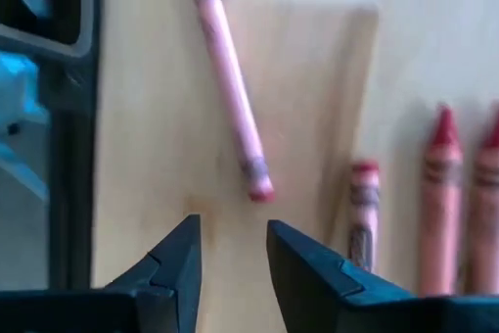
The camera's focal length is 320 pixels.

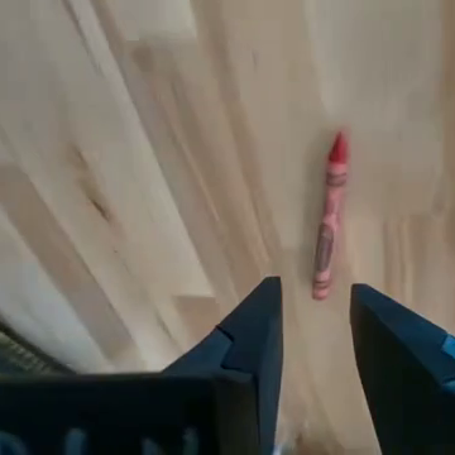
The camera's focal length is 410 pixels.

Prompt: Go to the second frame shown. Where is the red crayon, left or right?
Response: right

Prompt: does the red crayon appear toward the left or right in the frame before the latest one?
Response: right

